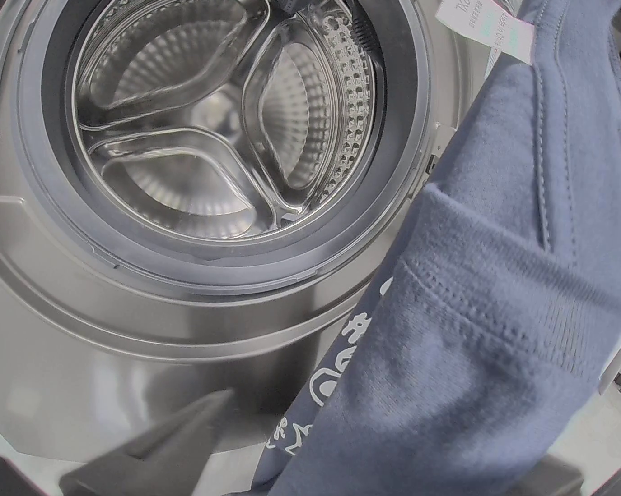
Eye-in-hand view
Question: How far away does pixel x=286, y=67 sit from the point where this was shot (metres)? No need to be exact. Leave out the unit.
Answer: 0.39

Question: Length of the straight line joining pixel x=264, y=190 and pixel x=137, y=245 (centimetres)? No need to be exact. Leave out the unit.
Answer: 34

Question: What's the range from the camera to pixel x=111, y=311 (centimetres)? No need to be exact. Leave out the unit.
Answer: 14

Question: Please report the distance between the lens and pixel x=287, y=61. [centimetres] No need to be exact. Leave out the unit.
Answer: 39

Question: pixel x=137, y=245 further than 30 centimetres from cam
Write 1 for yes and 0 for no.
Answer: 0

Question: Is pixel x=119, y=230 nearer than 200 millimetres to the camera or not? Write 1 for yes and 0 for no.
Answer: 1

